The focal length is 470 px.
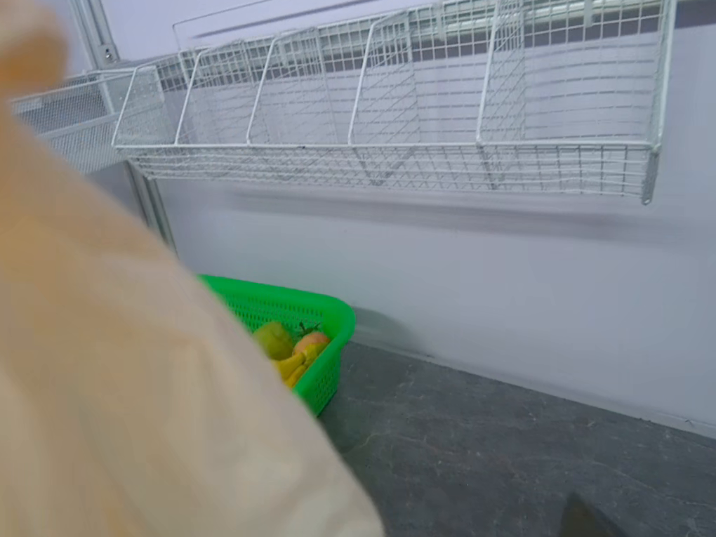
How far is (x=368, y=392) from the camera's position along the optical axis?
0.597 metres

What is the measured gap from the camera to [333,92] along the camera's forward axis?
1.845ft

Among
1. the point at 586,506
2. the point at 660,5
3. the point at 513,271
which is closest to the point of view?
the point at 586,506

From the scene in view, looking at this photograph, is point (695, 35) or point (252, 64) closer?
point (695, 35)

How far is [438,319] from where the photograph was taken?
0.632m

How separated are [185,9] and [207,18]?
0.141ft

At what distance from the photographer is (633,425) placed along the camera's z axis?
506 millimetres

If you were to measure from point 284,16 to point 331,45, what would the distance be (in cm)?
8.3

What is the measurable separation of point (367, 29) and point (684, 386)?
18.75 inches

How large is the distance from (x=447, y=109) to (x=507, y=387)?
309 mm

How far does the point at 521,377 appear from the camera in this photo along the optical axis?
0.600m

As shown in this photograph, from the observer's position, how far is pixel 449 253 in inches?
23.21

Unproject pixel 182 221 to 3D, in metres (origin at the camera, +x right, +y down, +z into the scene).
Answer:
(-0.316, -0.080, 0.831)

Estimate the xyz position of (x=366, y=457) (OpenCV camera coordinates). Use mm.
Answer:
(8, 189, 511)

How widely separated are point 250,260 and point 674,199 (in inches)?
22.59

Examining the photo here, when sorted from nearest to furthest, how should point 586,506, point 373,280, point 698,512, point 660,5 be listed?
point 586,506, point 660,5, point 698,512, point 373,280

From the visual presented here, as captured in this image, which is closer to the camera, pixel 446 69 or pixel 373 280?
pixel 446 69

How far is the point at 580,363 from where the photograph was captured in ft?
1.821

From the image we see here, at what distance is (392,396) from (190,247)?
471mm

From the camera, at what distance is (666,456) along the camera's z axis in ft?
1.539

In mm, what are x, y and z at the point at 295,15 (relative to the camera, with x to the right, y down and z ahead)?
(-73, -275, 541)

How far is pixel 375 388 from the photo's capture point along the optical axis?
0.599 metres

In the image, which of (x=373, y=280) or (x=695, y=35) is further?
(x=373, y=280)
